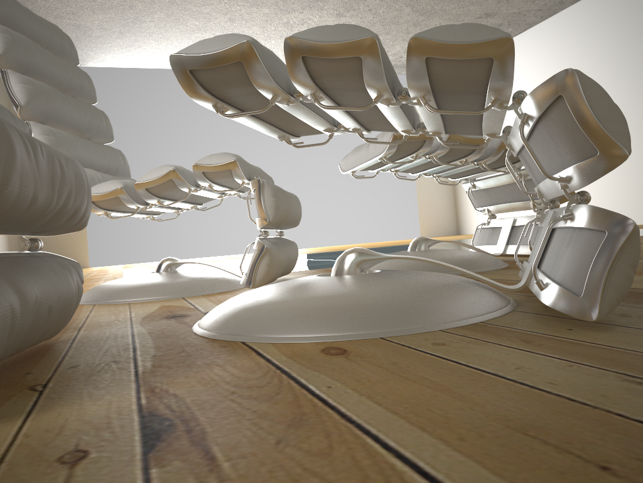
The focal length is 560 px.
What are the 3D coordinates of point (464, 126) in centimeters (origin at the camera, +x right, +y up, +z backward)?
(26, 18, -100)

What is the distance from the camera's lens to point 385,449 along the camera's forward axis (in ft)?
1.12

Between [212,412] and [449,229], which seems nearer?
[212,412]

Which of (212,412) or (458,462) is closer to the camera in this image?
(458,462)

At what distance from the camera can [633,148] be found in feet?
18.1

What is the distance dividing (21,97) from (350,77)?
118 centimetres

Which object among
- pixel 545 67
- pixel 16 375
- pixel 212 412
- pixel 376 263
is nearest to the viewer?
pixel 212 412

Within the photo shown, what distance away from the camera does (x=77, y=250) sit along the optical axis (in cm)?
667

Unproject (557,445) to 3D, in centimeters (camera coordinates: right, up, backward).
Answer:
(14, -13, -33)

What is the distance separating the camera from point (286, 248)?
1.72 metres

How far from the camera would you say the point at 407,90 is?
0.80 m

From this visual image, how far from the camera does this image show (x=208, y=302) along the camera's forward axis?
52.2 inches

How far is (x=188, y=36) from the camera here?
6.11 metres

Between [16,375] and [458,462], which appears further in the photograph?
[16,375]

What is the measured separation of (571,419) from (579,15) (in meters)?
6.70

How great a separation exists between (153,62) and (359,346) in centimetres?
689

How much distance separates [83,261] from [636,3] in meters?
6.57

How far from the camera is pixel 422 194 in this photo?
327 inches

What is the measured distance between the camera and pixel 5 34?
1574 mm

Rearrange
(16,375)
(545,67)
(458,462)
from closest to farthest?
(458,462) → (16,375) → (545,67)

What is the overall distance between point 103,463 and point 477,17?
6683 mm

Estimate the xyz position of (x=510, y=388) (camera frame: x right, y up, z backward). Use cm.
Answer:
(15, -13, -45)

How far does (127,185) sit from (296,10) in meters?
4.61
